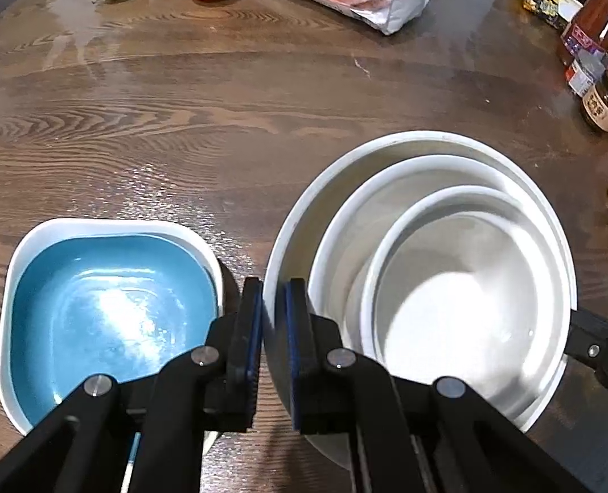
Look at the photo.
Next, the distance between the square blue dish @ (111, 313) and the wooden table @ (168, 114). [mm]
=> roughly 164 mm
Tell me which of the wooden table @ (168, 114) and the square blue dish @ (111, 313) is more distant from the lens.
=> The more distant is the wooden table.
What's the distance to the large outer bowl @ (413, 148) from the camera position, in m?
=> It's about 0.129 m away.
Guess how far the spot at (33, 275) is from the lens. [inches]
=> It's roughly 6.5 in from the lens.
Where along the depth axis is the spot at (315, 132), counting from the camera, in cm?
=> It's roughly 26.1 cm from the lens.
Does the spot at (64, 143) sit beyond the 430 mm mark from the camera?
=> no
